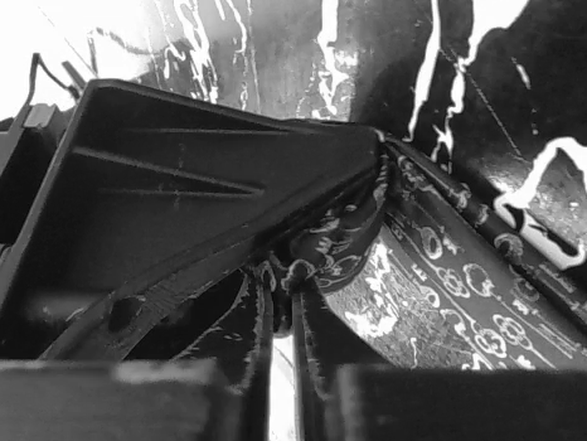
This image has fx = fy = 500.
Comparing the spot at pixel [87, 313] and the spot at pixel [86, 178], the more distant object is the spot at pixel [86, 178].
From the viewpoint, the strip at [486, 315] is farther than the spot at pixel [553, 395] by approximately 10.3 centimeters.
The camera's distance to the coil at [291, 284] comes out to 13.0 centimeters.
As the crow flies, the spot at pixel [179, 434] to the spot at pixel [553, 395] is 2.8 centimeters.
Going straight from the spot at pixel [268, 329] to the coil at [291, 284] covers 2.2 centimeters.
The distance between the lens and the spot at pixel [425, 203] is 13.2 centimeters.
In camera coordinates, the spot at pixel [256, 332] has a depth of 9.5 centimeters.
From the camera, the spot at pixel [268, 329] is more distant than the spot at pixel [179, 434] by 7.0 centimeters.
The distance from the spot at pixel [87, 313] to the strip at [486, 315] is 10.2 centimeters.
